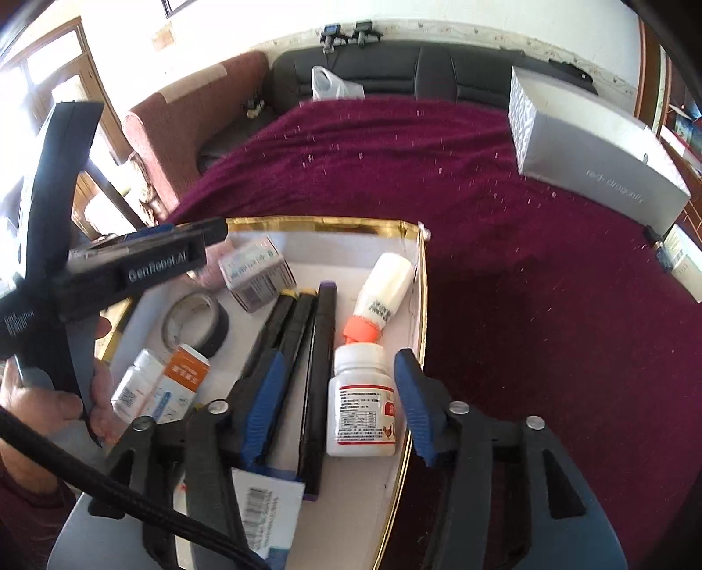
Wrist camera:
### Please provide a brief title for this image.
Gripper Above a Box of Assorted Items

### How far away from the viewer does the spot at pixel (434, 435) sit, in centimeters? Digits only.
7.0

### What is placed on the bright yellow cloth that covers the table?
The cloth covering the table is not bright yellow but dark maroon, and boxes are among the things placed on it.

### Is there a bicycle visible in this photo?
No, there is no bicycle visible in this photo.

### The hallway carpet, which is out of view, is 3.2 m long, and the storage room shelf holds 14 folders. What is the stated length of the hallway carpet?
The stated length of the hallway carpet is 3.2 m.

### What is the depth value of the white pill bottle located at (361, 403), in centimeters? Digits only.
12.7

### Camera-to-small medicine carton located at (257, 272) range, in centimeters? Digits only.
18.1

